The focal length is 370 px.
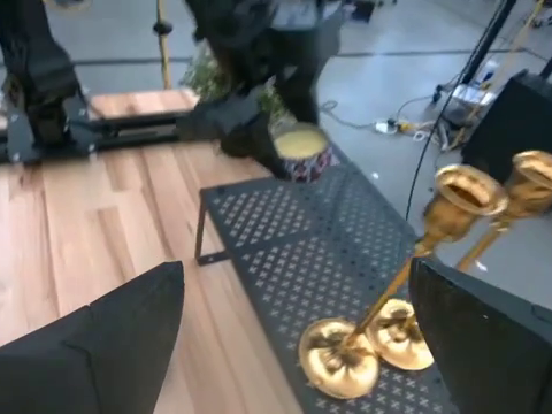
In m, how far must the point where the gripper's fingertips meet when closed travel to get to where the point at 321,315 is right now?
0.245

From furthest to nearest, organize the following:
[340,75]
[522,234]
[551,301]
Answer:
[340,75] → [522,234] → [551,301]

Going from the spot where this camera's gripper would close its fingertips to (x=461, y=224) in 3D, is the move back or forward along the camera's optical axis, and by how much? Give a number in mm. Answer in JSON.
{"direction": "forward", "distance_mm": 68}

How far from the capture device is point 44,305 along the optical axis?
0.427 meters

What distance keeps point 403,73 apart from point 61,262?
3359 millimetres

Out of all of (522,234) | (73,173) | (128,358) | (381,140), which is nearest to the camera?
(128,358)

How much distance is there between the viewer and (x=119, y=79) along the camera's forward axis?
2359mm

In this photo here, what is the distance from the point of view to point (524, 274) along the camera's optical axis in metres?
1.838

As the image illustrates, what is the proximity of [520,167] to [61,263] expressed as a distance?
0.494 m

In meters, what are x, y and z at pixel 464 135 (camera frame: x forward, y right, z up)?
(2.528, 1.257, 0.481)

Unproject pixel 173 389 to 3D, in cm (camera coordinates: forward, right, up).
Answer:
(39.3, -11.0, -19.5)

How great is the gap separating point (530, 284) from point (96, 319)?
2.159 metres

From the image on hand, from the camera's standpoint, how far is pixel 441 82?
326.6 centimetres

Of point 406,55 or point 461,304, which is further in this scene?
point 406,55

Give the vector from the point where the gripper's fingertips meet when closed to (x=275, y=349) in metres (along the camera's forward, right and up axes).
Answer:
(0.201, -0.008, -0.099)

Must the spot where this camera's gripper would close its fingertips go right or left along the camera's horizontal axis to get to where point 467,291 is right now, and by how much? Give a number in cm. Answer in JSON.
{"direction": "right", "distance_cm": 3.5}

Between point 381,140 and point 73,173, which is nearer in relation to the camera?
point 73,173

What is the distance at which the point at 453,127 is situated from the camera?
2554 millimetres

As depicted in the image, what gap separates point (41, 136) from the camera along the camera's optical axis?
566 millimetres

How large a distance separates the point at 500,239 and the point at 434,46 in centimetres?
269.8

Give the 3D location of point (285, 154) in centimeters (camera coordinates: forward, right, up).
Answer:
(35.3, 0.9, 4.9)

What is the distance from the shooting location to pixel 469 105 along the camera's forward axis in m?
2.553

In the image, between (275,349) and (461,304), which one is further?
(275,349)

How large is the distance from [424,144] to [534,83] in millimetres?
665

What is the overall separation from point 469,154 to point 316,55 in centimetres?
241.4

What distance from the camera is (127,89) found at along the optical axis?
7.549 feet

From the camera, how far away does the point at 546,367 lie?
0.207 feet
